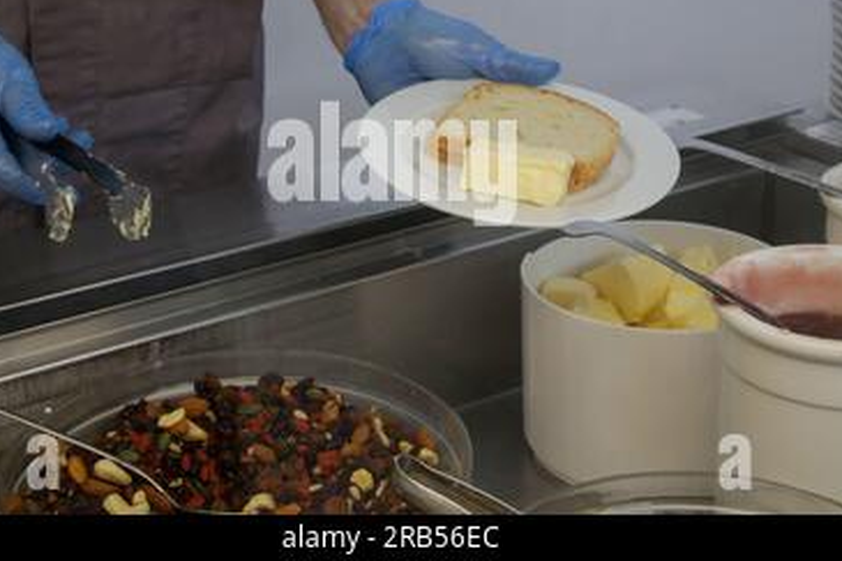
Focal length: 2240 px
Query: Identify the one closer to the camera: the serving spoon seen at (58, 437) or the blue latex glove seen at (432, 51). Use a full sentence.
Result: Of the serving spoon seen at (58, 437) and the blue latex glove seen at (432, 51), the one in front from the camera's view is the serving spoon.
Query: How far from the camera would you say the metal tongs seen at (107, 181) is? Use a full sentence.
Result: The camera depth at the metal tongs seen at (107, 181) is 1.37m.
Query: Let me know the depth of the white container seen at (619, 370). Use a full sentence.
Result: The white container seen at (619, 370) is at a depth of 1.33m.
